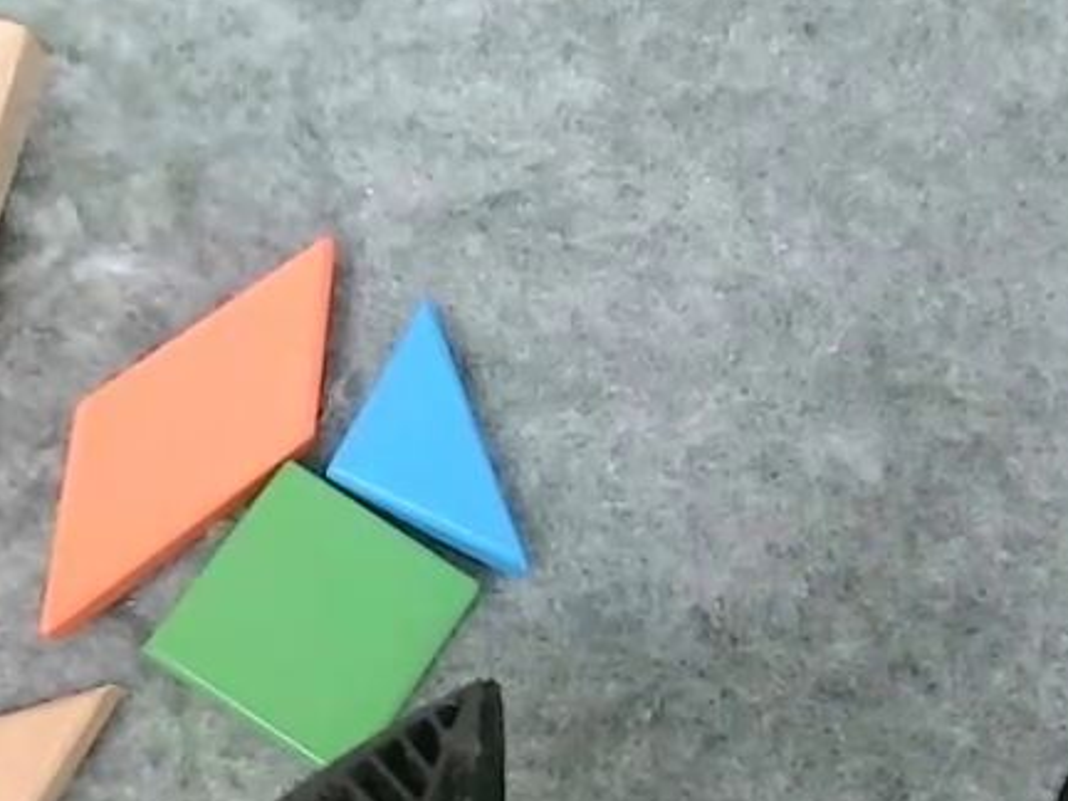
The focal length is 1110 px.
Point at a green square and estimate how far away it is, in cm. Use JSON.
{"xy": [317, 614], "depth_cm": 16.6}
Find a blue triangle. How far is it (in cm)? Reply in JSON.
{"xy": [411, 453], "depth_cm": 17.5}
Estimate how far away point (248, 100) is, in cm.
19.3
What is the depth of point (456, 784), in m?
0.114
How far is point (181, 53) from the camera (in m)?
0.193
